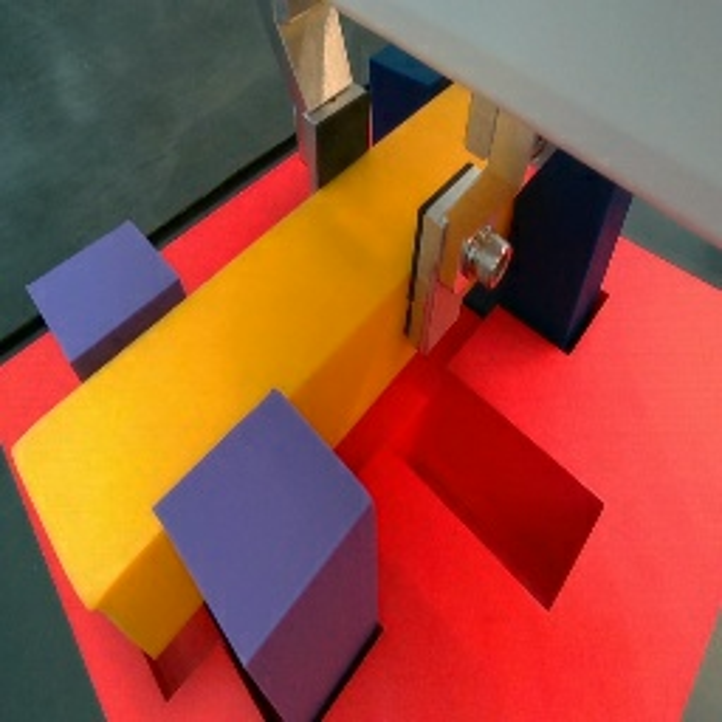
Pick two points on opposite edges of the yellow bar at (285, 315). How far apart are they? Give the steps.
True span ≈ 15.5 cm
Opposite edges: (68, 573), (463, 106)
Span in pixels = √((463 − 68)² + (573 − 106)²) = 612 px
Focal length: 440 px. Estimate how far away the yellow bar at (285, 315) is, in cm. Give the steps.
Distance from the camera = focal length × true span ÷ span in pixels = 440 × 15.5 ÷ 612 = 11.1 cm
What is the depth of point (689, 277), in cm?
18.1
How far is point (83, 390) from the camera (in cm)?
10.0
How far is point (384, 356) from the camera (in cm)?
13.1
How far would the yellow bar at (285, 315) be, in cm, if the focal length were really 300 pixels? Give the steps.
Distance from the camera = focal length × true span ÷ span in pixels = 300 × 15.5 ÷ 612 = 7.6 cm
